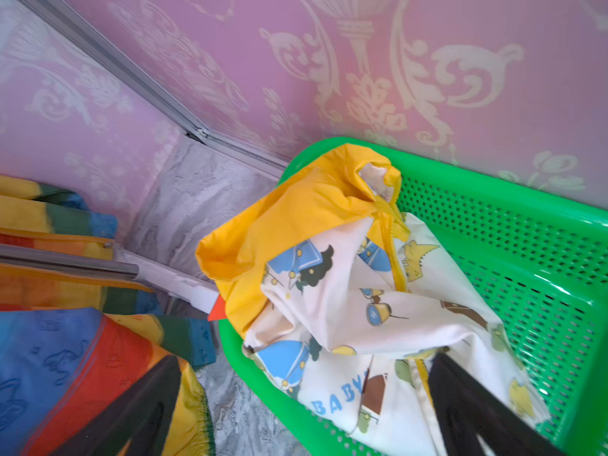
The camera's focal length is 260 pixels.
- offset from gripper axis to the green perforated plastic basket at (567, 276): right: 25 centimeters / down: 6 centimeters
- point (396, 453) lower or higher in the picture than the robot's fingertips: lower
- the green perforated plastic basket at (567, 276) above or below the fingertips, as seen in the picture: above
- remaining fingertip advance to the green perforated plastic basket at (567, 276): 14 centimeters
